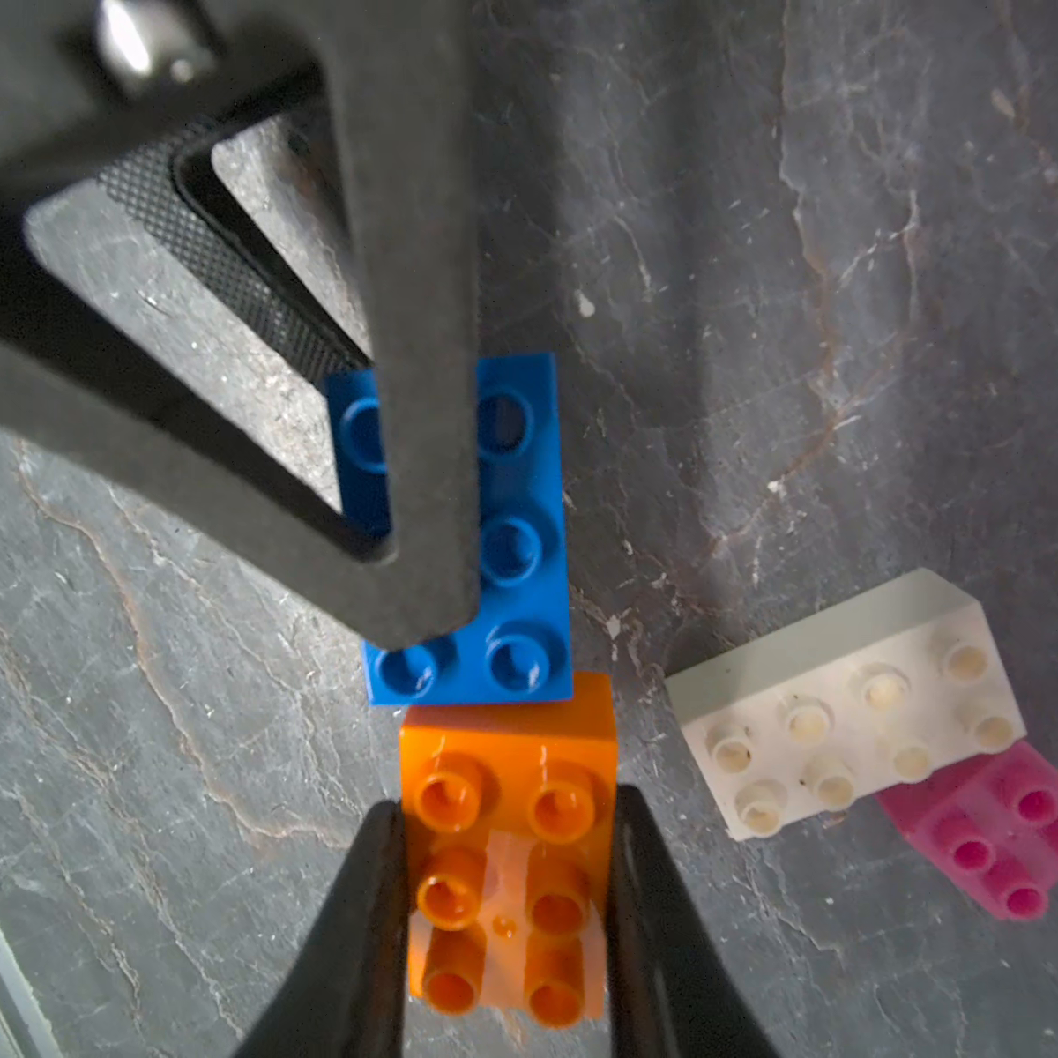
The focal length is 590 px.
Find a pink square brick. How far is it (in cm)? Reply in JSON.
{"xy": [995, 817], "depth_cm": 13.0}
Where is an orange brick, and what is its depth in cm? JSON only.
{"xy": [508, 773], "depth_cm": 8.5}
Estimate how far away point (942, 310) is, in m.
0.123
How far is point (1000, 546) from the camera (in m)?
0.134
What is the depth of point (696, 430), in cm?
13.4
